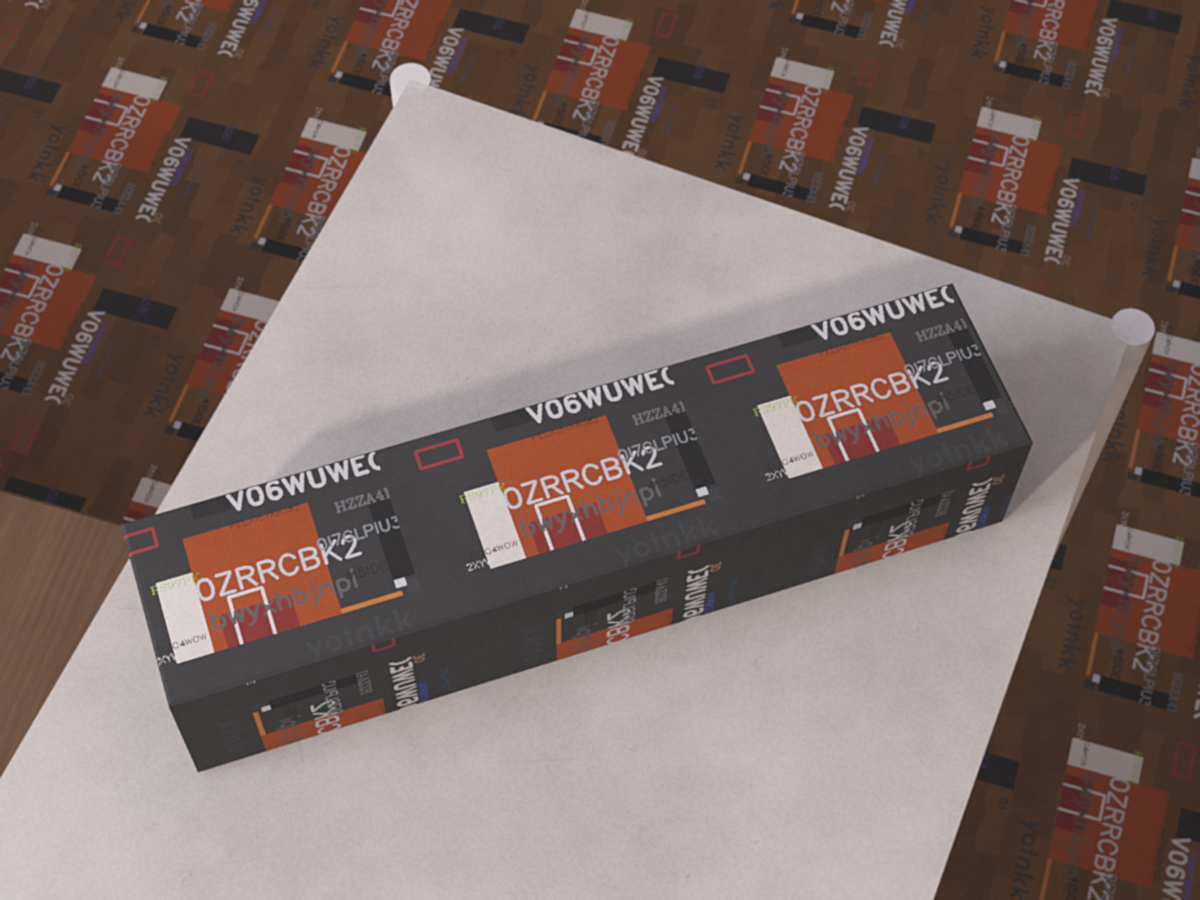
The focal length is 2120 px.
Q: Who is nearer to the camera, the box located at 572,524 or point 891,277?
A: the box located at 572,524
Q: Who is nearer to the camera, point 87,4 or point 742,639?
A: point 742,639
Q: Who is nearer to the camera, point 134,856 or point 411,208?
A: point 134,856
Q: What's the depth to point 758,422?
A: about 18.5 inches
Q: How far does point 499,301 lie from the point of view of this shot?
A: about 20.9 inches
